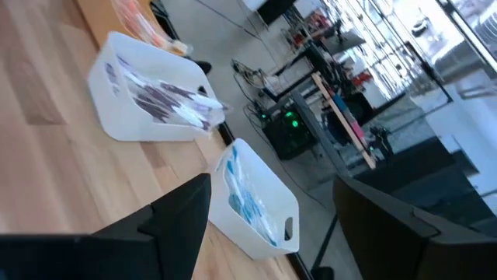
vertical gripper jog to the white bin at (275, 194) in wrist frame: down: 23 centimeters
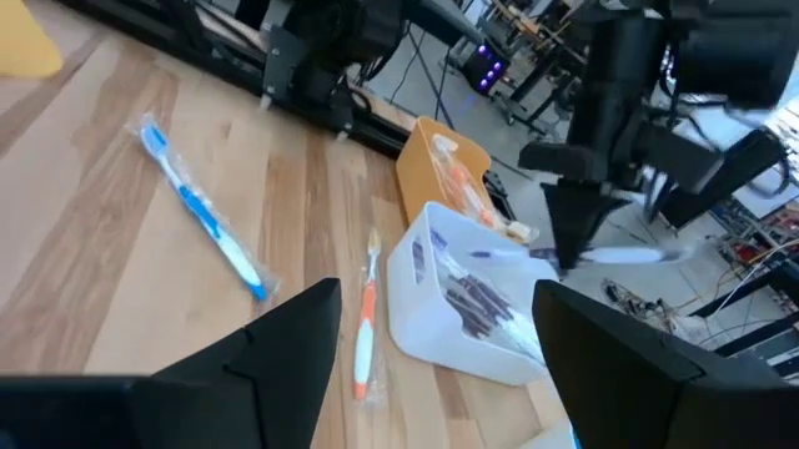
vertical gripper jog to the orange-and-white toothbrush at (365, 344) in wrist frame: down: 16 centimeters
